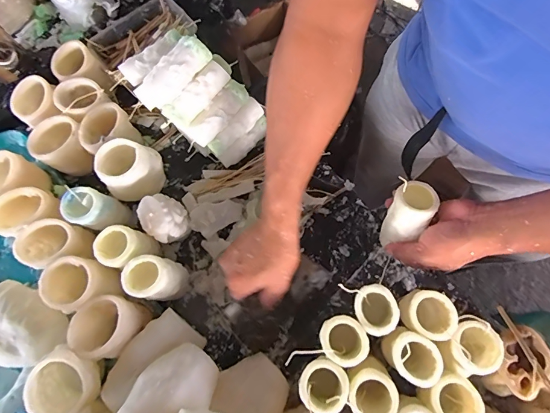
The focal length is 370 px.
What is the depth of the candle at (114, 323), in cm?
46.4
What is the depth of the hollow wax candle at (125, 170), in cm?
54.3
